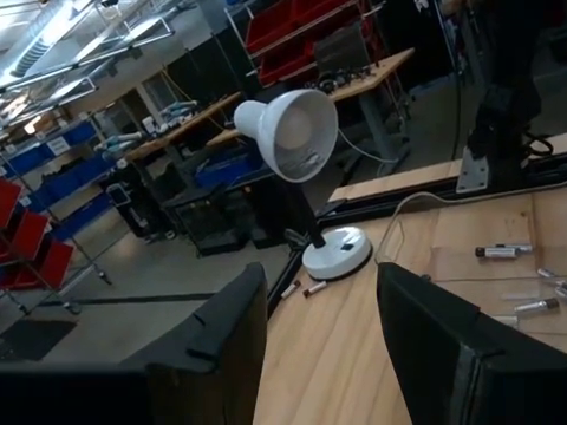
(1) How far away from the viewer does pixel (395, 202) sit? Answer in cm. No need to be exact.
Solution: 76
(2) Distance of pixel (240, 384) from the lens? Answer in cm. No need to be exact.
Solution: 7
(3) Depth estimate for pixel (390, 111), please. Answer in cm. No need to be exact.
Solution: 345
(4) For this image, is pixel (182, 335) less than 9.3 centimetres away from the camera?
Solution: Yep.
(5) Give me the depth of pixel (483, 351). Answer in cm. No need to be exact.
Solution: 6
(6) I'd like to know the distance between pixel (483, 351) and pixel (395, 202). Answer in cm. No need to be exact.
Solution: 72
